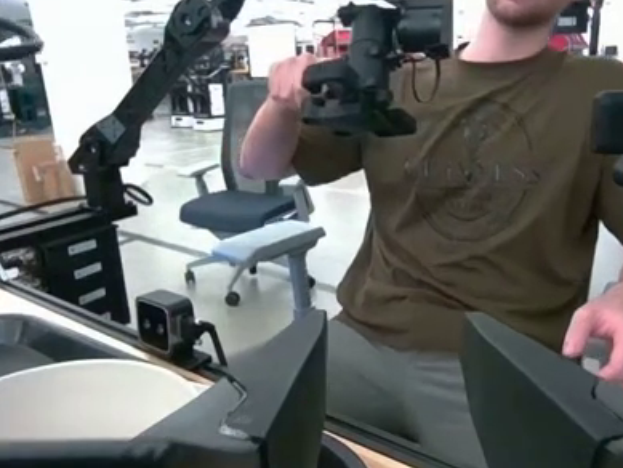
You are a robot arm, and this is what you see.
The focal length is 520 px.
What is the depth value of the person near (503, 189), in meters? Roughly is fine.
0.63 meters
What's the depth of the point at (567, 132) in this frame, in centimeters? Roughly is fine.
61 centimeters
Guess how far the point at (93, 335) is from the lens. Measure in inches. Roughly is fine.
20 inches
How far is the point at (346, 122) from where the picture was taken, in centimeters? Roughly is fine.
51 centimeters
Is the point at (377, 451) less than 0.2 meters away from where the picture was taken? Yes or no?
No
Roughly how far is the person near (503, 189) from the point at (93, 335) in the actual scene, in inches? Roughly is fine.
19 inches
